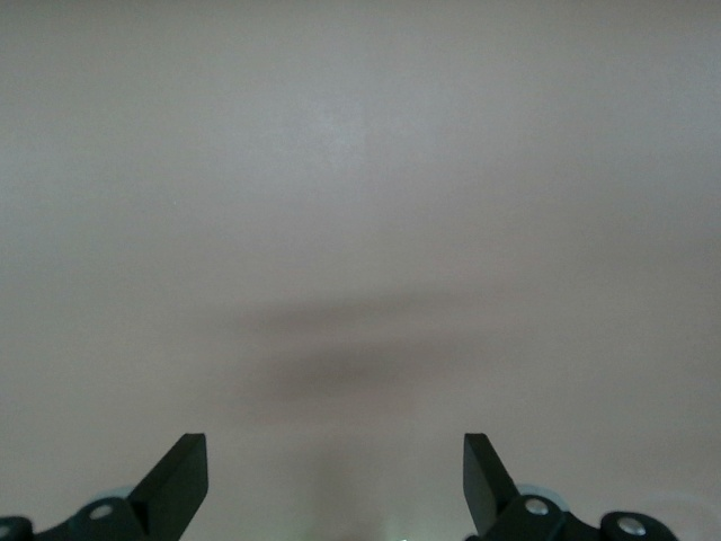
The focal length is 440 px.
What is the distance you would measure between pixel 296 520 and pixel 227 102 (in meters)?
0.631

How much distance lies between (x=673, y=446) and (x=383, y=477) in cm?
45.5

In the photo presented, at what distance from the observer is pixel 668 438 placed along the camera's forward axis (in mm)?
674

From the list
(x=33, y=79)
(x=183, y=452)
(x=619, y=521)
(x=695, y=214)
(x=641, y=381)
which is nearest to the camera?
(x=619, y=521)

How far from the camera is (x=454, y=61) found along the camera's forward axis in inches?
22.52

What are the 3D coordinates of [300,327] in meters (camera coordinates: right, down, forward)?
(-0.092, 0.075, 0.632)

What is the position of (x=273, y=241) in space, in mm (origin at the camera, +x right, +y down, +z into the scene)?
(-127, -47, 609)

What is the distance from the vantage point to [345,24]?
561 millimetres

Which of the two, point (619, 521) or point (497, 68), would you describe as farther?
point (497, 68)

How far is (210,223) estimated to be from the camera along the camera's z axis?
1.979 feet

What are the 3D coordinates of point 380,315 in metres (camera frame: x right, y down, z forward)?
(0.023, 0.057, 0.631)

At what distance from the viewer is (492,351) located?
643 millimetres

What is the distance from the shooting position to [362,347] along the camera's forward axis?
0.639 metres

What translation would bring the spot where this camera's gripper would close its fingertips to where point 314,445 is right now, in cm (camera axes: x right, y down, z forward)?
(-6.5, 19.7, 50.0)

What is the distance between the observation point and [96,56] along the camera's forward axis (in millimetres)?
562

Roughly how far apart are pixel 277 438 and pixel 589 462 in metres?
0.486

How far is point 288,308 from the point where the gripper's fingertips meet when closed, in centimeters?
47.3

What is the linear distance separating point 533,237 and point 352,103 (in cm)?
31.2

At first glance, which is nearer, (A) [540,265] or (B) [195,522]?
(A) [540,265]

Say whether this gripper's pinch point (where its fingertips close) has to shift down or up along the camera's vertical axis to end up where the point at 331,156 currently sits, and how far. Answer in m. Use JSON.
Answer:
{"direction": "up", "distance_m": 0.224}

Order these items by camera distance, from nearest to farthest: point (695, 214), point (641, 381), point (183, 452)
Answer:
point (183, 452)
point (695, 214)
point (641, 381)

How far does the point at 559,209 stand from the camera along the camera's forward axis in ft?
1.998

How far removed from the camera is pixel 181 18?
556 mm

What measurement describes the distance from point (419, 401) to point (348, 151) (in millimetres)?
377

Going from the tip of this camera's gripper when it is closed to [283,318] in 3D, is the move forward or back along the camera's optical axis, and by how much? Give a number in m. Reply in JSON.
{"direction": "forward", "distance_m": 0.464}

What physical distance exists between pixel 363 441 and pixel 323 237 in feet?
1.034

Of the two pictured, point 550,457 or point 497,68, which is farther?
point 550,457
